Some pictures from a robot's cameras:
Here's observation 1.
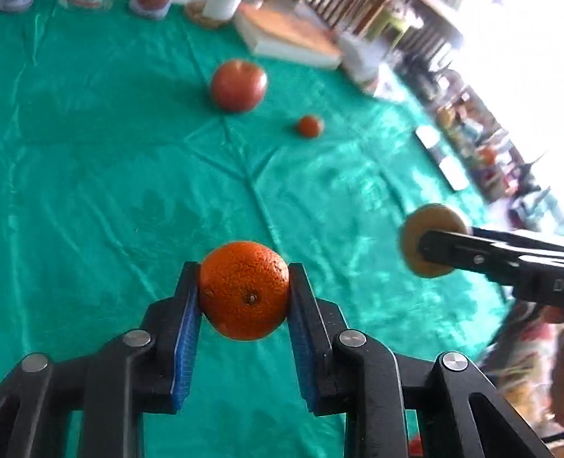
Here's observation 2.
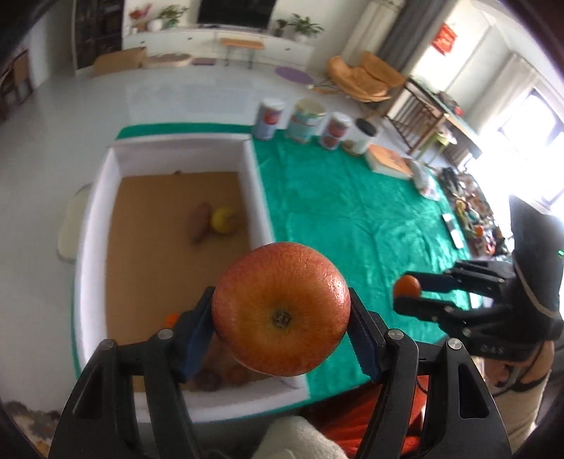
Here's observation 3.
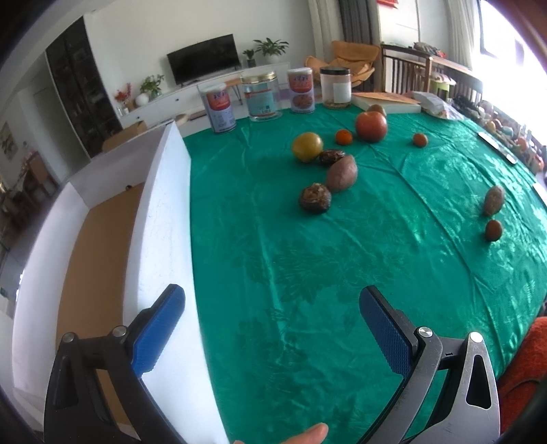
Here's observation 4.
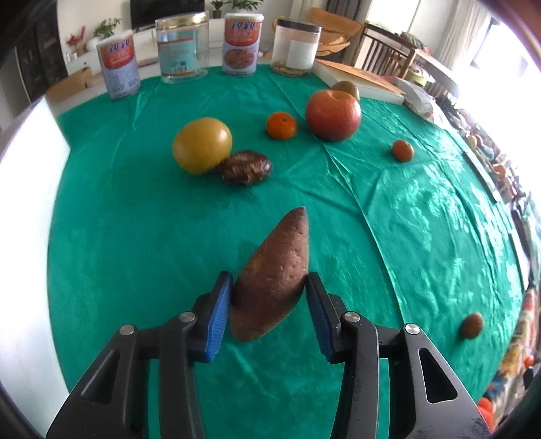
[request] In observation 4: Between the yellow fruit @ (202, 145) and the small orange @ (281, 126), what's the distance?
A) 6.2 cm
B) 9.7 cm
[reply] B
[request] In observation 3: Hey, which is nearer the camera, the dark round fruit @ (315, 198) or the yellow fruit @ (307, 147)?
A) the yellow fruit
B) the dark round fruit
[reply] B
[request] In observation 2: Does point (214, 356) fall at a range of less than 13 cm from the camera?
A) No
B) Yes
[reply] A
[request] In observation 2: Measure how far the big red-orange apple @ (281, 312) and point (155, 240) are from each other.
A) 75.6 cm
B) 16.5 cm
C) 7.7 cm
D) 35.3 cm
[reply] D
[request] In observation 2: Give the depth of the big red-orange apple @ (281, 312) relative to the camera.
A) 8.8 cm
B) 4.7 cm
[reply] A
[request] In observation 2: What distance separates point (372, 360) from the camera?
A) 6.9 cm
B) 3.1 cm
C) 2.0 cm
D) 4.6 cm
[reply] A
